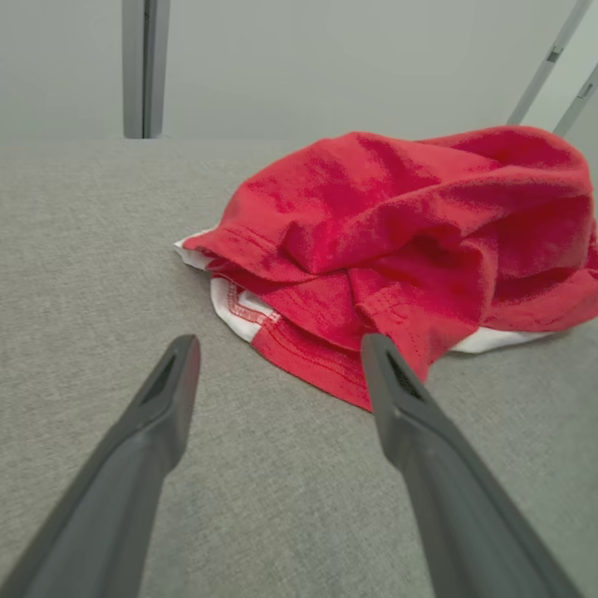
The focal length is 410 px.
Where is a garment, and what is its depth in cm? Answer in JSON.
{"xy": [407, 224], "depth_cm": 20.8}
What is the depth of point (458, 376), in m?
0.243
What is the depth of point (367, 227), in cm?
21.2
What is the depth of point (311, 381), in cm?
20.4
